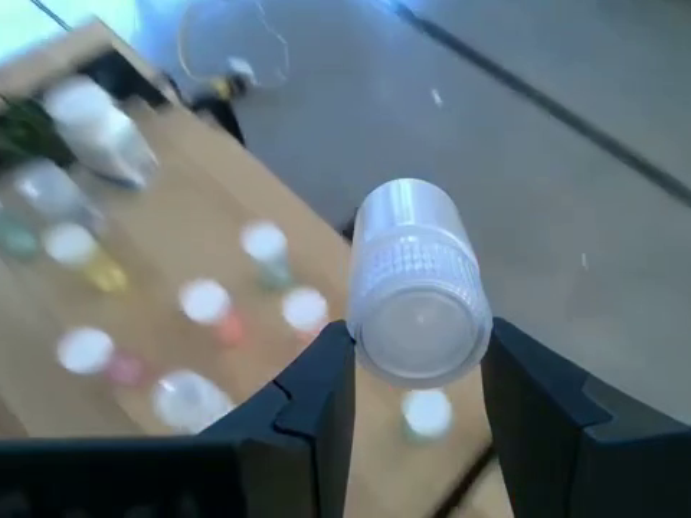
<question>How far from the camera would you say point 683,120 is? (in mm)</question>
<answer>Depth: 1737 mm.</answer>
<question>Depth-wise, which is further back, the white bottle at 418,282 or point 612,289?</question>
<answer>Point 612,289, I'd say.</answer>
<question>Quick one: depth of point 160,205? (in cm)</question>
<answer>It's roughly 40.5 cm from the lens.</answer>
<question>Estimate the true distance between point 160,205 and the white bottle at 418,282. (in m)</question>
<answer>Roughly 0.359 m in a straight line.</answer>
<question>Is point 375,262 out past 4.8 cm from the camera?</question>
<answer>yes</answer>
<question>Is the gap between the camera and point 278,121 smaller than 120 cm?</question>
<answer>no</answer>
